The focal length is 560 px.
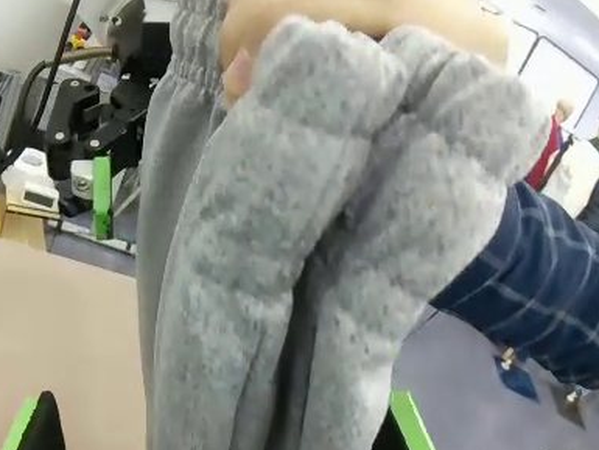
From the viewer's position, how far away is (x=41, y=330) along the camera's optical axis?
0.687 metres

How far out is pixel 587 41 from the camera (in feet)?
16.159

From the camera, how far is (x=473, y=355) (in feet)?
10.622

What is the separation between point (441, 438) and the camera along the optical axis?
7.913ft

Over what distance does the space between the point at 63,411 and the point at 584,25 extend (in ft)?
17.539

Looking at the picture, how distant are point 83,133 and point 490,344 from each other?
359.0 cm

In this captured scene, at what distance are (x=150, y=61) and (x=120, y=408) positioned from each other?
0.504 meters

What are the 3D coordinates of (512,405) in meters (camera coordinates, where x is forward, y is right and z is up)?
(2.964, 1.239, -1.005)

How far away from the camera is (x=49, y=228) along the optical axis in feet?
7.176

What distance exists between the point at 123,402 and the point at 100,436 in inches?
2.73

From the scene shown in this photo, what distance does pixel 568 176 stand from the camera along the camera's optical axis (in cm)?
344.6

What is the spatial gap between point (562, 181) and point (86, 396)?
3535 mm

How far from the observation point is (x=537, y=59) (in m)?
4.786

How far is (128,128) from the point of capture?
0.269 meters

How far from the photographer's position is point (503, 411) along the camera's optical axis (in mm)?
2872

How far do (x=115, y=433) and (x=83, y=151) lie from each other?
1.520ft

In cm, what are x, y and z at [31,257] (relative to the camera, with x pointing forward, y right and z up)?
(80.5, -41.3, -4.9)

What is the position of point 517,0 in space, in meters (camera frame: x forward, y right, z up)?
(5.382, 2.354, 2.358)
